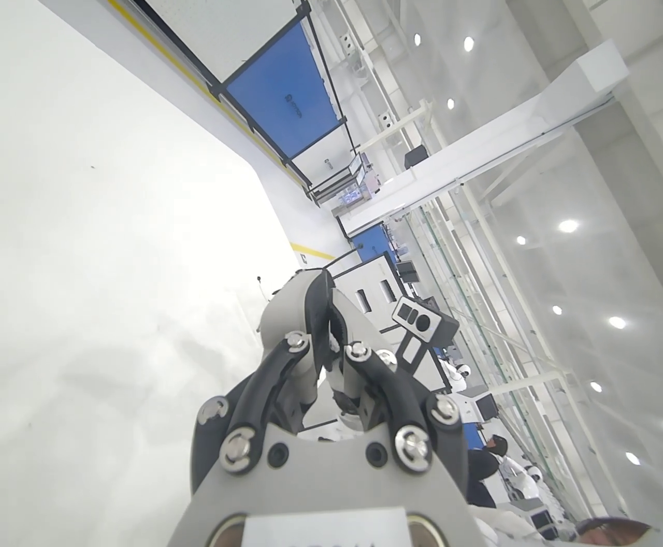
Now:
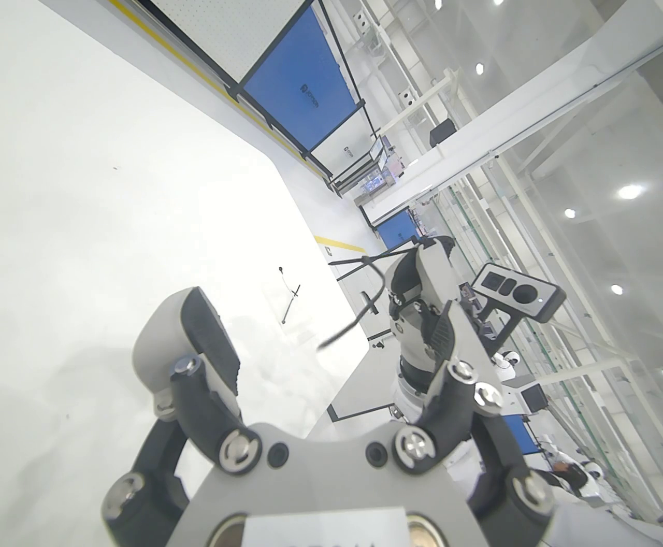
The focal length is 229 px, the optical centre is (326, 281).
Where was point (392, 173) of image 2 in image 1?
[369, 188]
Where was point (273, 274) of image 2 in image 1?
[250, 283]
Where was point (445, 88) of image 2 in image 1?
[420, 117]
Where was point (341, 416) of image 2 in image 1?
[307, 426]
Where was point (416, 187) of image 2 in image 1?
[390, 204]
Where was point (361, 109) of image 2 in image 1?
[343, 125]
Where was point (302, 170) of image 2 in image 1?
[282, 176]
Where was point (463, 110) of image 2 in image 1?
[435, 139]
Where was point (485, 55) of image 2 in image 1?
[456, 93]
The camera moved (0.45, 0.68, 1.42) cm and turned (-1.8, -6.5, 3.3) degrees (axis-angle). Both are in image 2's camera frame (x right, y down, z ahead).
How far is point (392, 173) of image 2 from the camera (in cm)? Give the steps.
In image 1: (369, 188)
Lens distortion: small
Corrected for the turn = (369, 188) rotated by (1.8, 6.5, -3.3) degrees = (391, 174)
Disparity in x = 391 - 392 = -1 px, too small to triangulate
Depth by eye ~ 318.0 cm
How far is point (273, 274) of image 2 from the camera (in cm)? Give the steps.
In image 1: (250, 283)
Lens distortion: small
Corrected for the turn = (250, 283) rotated by (1.8, 6.5, -3.3) degrees = (278, 279)
Disparity in x = 278 - 273 = 5 px, too small to triangulate
Depth by eye ~ 38.5 cm
